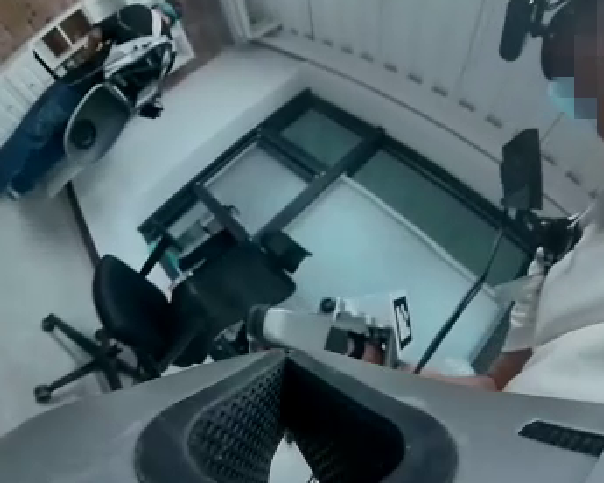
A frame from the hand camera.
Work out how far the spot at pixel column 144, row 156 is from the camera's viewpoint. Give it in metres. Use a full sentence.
Seen from the camera, the spot at pixel column 144, row 156 lies at a depth of 2.01 m.
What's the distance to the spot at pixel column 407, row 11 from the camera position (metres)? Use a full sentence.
The spot at pixel column 407, row 11 has a depth from the camera of 1.37 m.
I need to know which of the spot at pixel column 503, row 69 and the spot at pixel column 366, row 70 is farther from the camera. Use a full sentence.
Comparing the spot at pixel column 366, row 70 and the spot at pixel column 503, row 69, the more distant object is the spot at pixel column 366, row 70.
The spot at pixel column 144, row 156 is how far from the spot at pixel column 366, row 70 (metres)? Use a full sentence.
From the spot at pixel column 366, row 70 to the spot at pixel column 144, row 156 it is 2.06 m.
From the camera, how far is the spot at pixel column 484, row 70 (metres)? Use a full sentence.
The range from the camera to the spot at pixel column 484, row 70 is 1.34 m.
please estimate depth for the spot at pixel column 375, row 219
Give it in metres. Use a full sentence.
Looking through the camera, the spot at pixel column 375, row 219 is about 1.89 m away.
